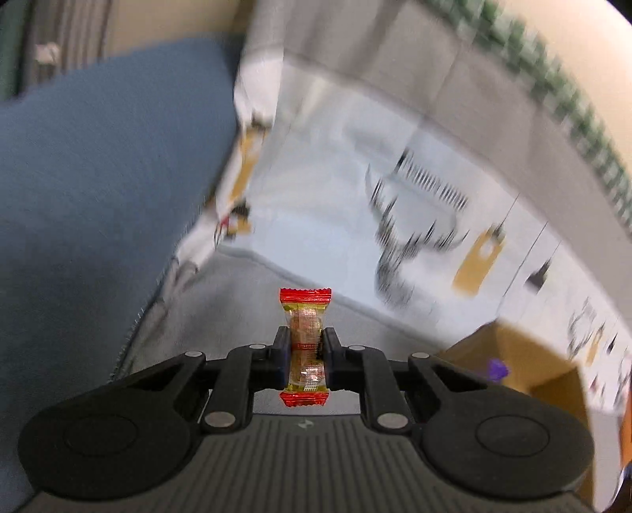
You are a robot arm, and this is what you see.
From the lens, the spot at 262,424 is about 60 millimeters away.
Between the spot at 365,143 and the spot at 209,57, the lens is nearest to the spot at 209,57.
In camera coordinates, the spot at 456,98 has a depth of 331 millimeters.
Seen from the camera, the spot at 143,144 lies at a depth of 160 millimeters.
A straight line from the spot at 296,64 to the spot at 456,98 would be 229 millimeters long.
